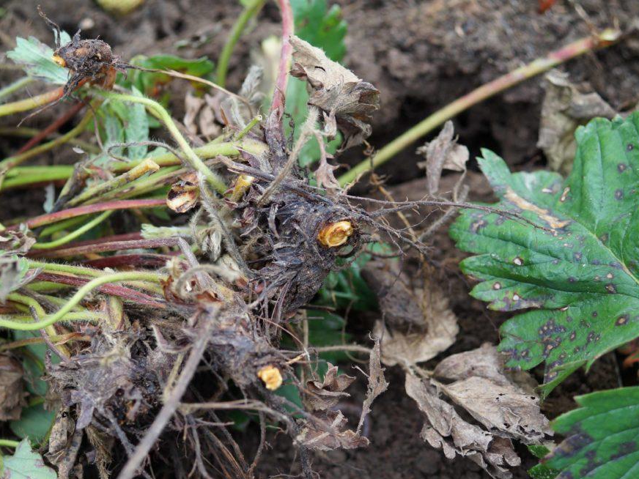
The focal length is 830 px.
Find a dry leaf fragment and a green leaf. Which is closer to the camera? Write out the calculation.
Dry leaf fragment: pixel (459, 432), depth ≈ 23.3 cm
Green leaf: pixel (165, 64), depth ≈ 27.6 cm
Depths: 23.3 < 27.6
Closer to the camera: dry leaf fragment
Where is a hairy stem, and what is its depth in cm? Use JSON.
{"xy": [67, 305], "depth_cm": 20.8}
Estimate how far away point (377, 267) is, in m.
0.273
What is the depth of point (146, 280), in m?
0.220
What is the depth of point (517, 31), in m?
0.319
